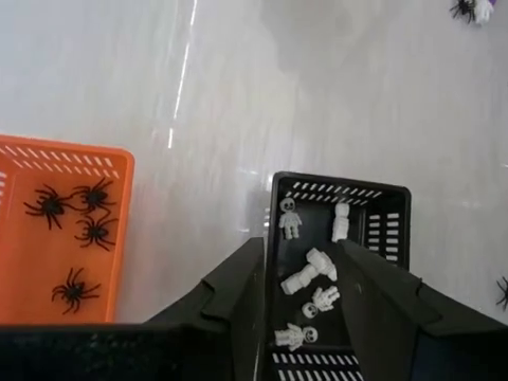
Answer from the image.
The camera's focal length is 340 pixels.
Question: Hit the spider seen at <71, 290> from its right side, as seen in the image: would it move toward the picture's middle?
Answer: no

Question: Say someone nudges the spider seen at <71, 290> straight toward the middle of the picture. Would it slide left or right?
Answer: right

